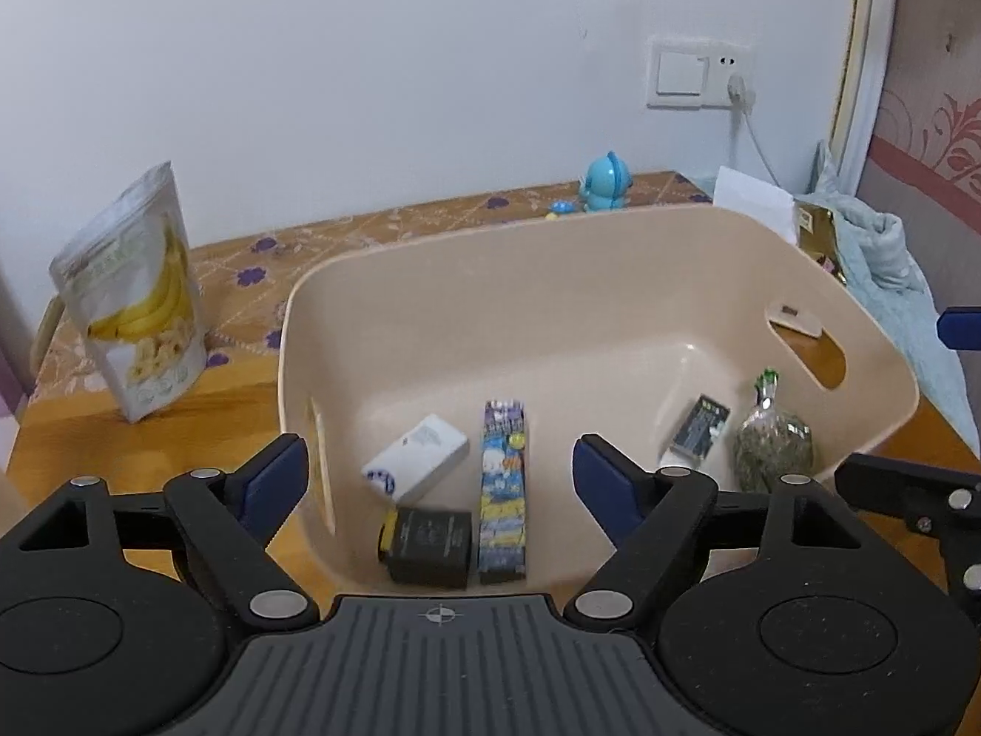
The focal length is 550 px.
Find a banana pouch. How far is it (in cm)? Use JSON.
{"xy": [137, 292], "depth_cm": 32.9}
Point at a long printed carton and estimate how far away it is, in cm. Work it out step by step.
Position in the image: (504, 487)
Edges: (481, 492), (526, 493)
Span in the image = √((526 − 481)² + (493 − 492)²) = 45 px
True span ≈ 2.4 cm
Depth = focal length × true span / span in the image = 550 × 2.4 / 45 = 29.3 cm
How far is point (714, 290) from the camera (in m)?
0.36
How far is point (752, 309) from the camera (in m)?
0.33
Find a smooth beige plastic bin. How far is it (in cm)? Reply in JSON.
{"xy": [592, 271], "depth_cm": 34.3}
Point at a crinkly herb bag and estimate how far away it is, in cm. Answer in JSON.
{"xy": [772, 453], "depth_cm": 28.4}
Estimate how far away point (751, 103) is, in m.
0.58
